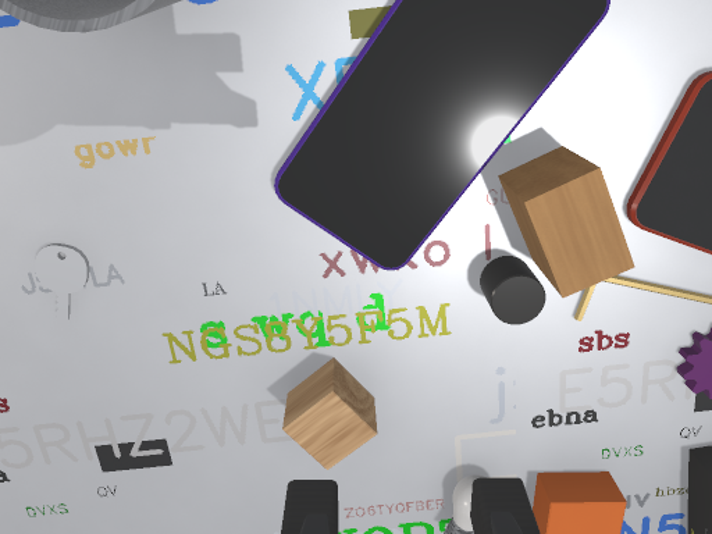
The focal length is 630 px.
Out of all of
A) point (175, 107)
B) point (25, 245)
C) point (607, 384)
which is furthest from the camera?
point (607, 384)

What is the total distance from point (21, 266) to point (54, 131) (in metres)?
0.071

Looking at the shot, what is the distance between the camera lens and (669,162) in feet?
0.937

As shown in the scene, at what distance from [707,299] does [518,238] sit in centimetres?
10.3

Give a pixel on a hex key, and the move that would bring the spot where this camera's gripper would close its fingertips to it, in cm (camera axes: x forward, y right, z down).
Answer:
(643, 287), offset (20.1, 13.4, -3.1)

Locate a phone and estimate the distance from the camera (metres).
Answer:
(426, 116), 0.276 metres

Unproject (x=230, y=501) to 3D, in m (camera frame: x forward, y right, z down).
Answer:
(0.361, -0.072, 0.135)

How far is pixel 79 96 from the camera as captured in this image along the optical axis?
0.278 metres

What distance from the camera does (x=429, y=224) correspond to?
0.294m

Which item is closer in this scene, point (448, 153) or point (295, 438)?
point (448, 153)

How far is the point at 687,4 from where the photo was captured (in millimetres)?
269

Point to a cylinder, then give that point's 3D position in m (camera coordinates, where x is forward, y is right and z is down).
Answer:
(512, 289), at (0.288, 0.072, 0.011)

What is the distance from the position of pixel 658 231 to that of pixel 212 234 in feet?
0.697

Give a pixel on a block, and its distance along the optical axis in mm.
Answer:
[568, 220], 255 mm

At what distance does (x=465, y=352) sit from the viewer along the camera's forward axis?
1.079 ft

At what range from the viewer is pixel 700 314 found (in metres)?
0.324

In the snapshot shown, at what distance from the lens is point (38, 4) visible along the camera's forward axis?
17.6 cm

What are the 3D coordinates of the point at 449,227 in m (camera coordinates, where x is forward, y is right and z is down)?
(0.303, 0.045, -0.019)

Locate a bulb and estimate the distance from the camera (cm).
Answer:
[462,506], 33.9 cm

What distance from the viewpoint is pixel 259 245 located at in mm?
305

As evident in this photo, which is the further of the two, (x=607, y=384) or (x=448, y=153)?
(x=607, y=384)

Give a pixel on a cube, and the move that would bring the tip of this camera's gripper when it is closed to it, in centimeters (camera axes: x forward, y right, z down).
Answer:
[330, 415], offset (19.0, -2.1, 3.0)

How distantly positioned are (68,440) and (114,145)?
6.60 inches
